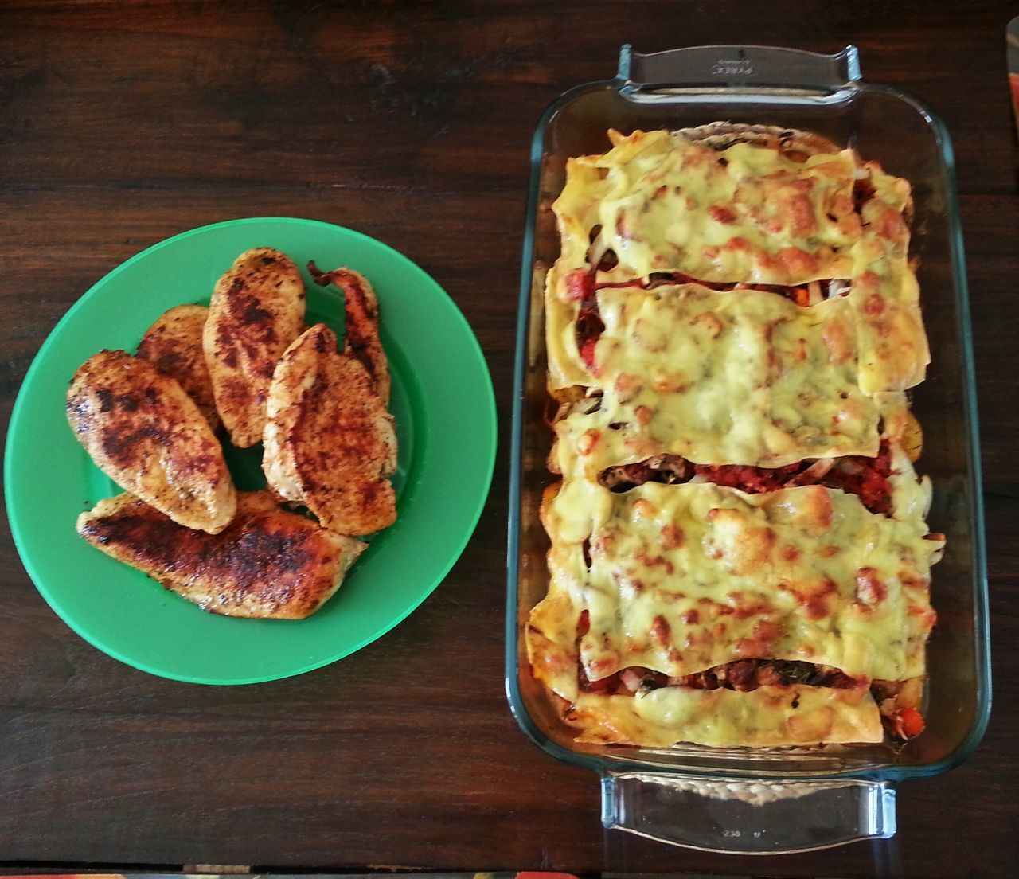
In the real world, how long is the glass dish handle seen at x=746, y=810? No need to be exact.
I'd guess 5 inches.
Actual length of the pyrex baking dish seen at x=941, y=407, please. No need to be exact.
Maybe 15 inches.
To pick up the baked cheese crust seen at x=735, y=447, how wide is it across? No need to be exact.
That'd be about 7 inches.
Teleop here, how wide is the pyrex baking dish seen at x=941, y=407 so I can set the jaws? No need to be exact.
Maybe 9 inches.
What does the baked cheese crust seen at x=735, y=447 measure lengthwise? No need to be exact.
It's about 11 inches long.
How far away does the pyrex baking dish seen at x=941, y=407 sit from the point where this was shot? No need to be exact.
That's 26 inches.
